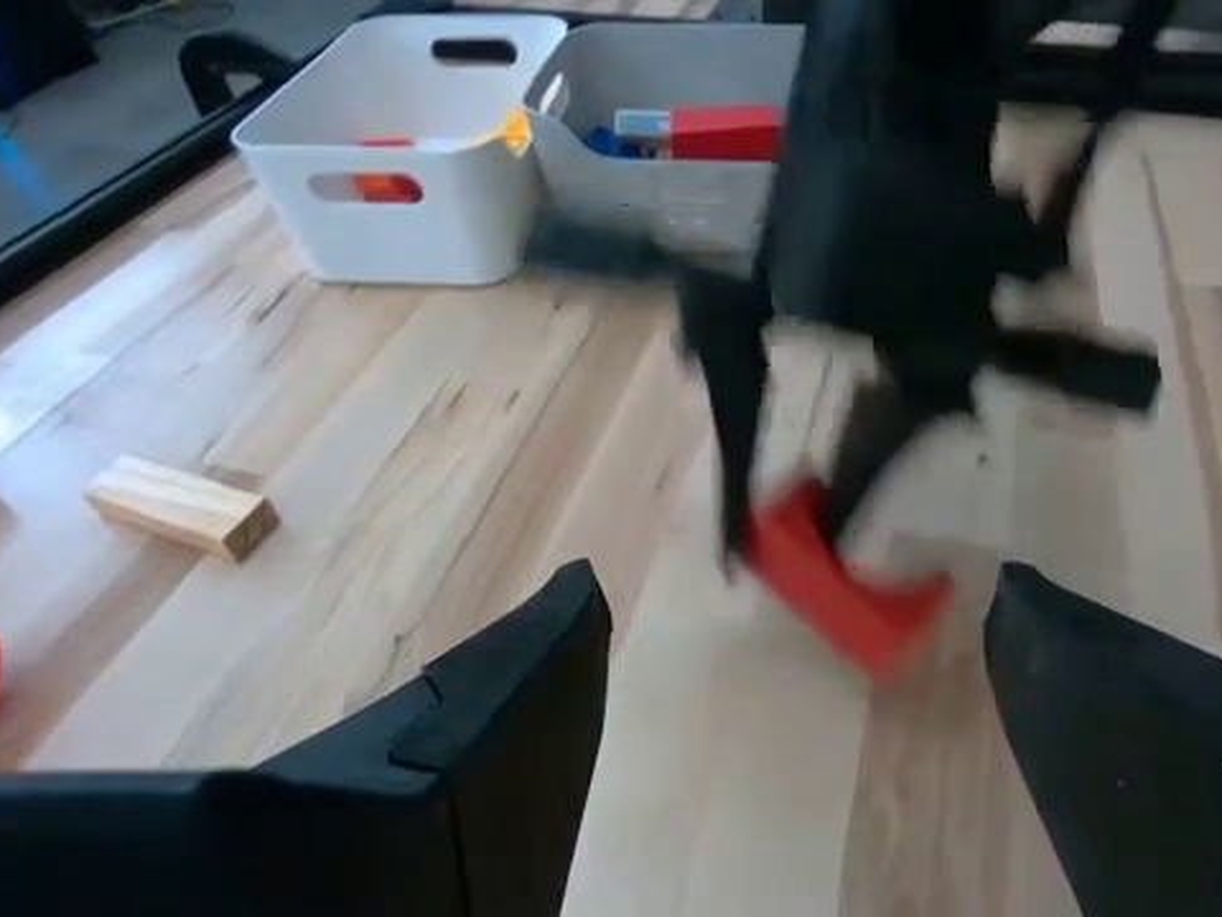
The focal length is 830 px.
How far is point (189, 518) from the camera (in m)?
0.32
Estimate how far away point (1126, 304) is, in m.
0.43
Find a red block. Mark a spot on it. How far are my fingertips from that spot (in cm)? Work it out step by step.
Where the fingertips would meet: at (794, 609), depth: about 11.0 cm
Red block: at (871, 620), depth: about 24.6 cm
Ahead = object depth - fingertip depth = 24.6 - 11.0 = 13.6 cm
Right of the fingertips: about 3.6 cm
Down from the fingertips: about 2.7 cm
Total distance = sqrt(ahead^2 + right^2 + down^2) = sqrt(13.6^2 + 3.6^2 + 2.7^2) = 14.3 cm
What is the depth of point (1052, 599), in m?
0.09
